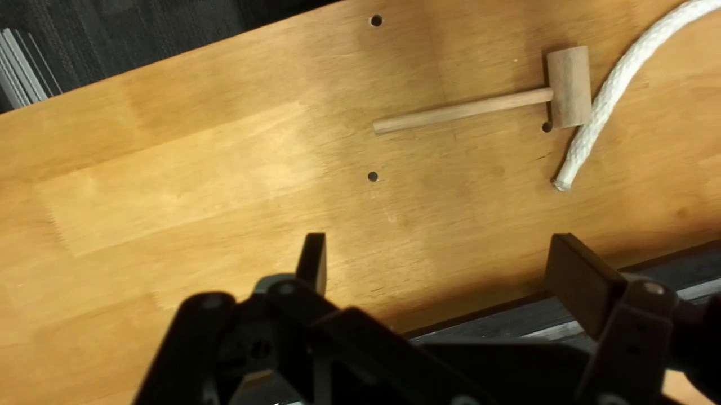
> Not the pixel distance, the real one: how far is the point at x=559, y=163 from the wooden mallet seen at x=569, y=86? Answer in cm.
About 7.2 cm.
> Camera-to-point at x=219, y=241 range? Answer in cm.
About 39.8 cm.
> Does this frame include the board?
Yep.
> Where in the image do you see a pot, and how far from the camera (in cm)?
No pot visible.
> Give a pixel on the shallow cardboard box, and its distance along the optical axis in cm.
Not in this picture.
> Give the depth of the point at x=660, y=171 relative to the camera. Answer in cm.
About 37.3 cm.
